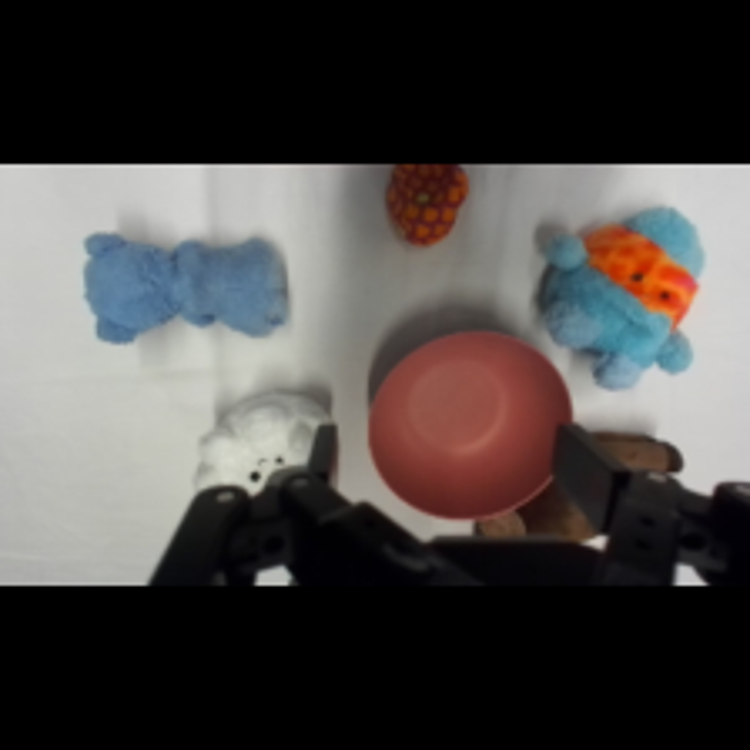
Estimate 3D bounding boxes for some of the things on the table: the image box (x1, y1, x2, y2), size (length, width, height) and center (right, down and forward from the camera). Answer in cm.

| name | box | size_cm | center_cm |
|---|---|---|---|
| blue plush toy | [84, 234, 288, 345] | [14.3, 7.8, 7.1] | [-14.6, -7.3, 33.9] |
| blue plush toy | [542, 208, 703, 392] | [12.8, 12.1, 7.1] | [20.1, -6.2, 34.4] |
| red bowl | [368, 331, 573, 519] | [17.4, 16.7, 5.5] | [8.6, 4.6, 38.4] |

